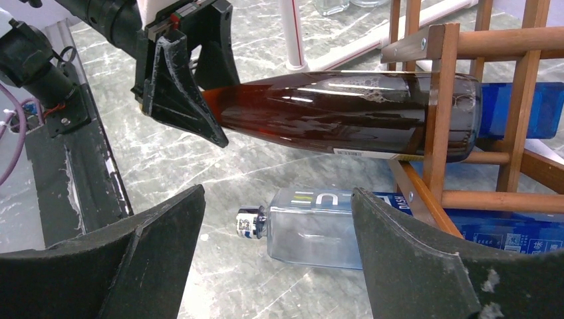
**Quick one: lateral offset from the jaws to the blue bottle located at column 543, row 122 (cm)? Reply in plain English.**
26.9 centimeters right.

**Operator question: is the dark wine bottle located at column 345, row 112 on the right of the gripper? True or false?**
true

**Is the wine rack located at column 527, row 44 sitting left or right of the fingertips? Reply in plain English.**
Right, that's it.

